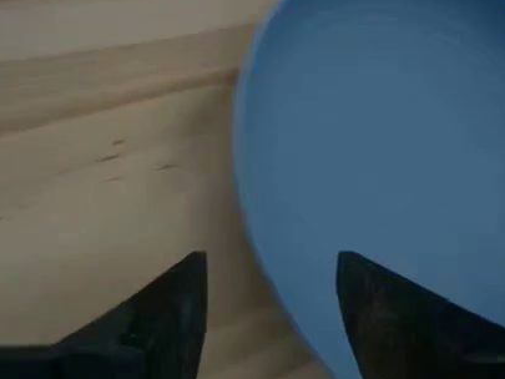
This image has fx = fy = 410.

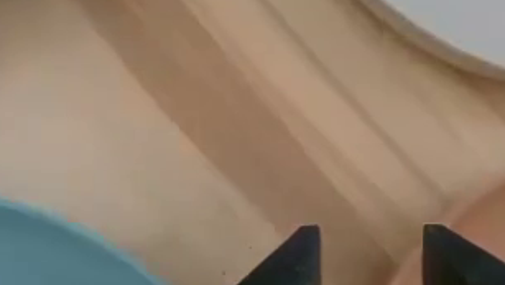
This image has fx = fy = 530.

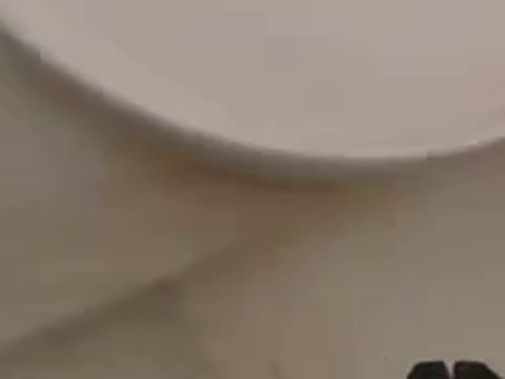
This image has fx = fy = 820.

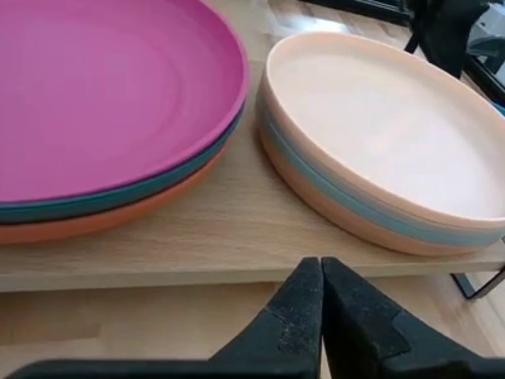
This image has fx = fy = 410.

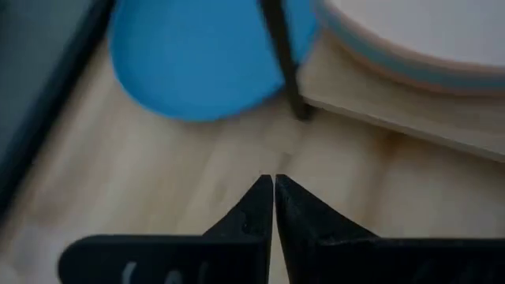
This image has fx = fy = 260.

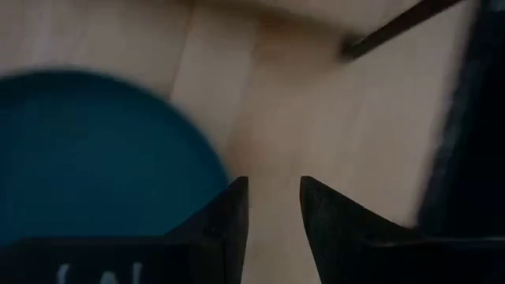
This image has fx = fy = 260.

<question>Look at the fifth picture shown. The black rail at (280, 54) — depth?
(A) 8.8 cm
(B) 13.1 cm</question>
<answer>B</answer>
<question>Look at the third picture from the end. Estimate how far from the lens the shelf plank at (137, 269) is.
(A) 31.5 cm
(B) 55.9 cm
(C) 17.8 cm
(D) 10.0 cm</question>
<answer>C</answer>
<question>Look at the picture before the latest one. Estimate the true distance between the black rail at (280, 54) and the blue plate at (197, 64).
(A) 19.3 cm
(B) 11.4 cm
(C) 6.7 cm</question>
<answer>B</answer>
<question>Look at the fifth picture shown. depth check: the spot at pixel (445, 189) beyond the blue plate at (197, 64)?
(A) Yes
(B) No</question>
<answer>B</answer>
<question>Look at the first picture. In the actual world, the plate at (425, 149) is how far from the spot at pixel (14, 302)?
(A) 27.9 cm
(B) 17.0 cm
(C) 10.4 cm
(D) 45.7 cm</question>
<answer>B</answer>
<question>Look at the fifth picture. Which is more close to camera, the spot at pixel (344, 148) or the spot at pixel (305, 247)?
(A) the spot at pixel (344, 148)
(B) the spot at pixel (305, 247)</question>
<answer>B</answer>
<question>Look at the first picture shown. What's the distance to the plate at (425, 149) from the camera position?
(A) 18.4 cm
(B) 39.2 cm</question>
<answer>A</answer>
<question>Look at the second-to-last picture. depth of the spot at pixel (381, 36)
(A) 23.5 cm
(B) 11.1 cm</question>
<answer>B</answer>
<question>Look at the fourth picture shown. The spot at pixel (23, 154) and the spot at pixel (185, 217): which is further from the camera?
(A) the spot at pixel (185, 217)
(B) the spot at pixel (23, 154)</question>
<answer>A</answer>
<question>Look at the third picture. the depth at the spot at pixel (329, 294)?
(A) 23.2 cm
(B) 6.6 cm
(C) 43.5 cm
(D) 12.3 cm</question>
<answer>A</answer>
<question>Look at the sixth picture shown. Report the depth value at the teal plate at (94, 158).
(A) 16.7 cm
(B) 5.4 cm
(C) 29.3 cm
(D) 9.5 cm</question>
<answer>A</answer>
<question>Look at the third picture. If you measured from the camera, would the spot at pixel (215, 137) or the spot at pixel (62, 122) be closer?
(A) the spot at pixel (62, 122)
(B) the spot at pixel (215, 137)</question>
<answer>B</answer>
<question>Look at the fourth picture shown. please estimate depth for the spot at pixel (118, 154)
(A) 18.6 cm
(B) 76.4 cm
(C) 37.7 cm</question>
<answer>A</answer>
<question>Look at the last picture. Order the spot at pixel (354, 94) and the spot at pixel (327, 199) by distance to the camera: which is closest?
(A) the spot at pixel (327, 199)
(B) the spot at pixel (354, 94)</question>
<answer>A</answer>
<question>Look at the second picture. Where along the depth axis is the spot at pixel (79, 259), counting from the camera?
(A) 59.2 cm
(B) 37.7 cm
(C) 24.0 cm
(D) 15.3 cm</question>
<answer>D</answer>
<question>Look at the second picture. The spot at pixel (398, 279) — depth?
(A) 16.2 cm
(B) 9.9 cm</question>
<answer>A</answer>
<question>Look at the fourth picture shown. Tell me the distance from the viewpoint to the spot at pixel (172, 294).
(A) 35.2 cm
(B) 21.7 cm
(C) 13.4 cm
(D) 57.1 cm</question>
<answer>B</answer>
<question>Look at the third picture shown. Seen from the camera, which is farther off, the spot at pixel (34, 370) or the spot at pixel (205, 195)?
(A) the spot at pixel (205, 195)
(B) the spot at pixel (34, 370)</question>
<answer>B</answer>
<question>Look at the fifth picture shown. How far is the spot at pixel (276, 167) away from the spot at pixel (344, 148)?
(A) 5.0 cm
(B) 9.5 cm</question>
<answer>A</answer>
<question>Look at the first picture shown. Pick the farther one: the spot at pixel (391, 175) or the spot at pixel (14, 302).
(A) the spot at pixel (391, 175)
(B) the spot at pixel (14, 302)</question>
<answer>A</answer>
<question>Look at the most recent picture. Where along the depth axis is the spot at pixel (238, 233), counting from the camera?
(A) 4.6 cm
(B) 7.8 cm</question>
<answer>B</answer>
